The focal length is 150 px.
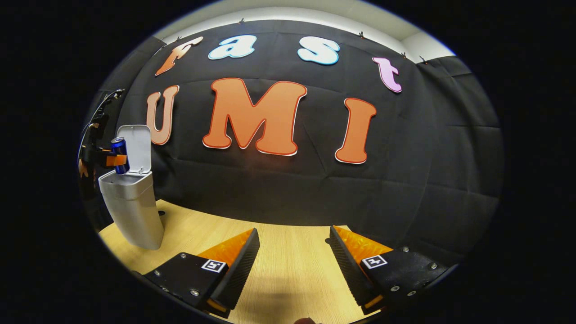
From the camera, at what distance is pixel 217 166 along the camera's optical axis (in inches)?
20.53

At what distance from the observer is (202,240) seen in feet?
1.36

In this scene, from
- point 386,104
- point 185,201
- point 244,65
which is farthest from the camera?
point 185,201

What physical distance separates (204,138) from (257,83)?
0.31 metres

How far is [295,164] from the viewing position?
1.740 ft

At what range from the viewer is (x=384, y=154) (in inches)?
21.24

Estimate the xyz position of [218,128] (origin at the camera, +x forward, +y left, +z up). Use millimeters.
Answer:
(473, 254, 157)

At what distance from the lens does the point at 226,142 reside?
0.49 meters

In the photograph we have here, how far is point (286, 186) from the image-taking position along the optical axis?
0.56m

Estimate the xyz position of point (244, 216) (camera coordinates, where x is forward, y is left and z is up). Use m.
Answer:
(0.611, 0.197, -0.264)

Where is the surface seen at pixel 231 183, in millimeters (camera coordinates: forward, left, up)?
(549, 228, -82)

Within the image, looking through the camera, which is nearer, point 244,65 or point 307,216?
point 244,65

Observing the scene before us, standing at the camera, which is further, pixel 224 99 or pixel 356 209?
pixel 356 209

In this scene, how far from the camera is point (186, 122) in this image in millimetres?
460

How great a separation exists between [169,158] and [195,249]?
1.485ft

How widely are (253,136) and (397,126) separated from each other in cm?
65.4

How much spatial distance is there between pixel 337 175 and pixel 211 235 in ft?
1.92

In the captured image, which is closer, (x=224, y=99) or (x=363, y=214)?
(x=224, y=99)

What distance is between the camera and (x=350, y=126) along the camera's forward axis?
19.59 inches

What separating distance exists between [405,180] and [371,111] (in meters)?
0.45

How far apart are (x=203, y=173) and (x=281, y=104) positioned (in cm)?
43.9

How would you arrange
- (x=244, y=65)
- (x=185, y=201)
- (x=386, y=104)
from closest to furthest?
(x=244, y=65), (x=386, y=104), (x=185, y=201)

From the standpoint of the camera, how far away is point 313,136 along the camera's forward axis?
0.50 meters
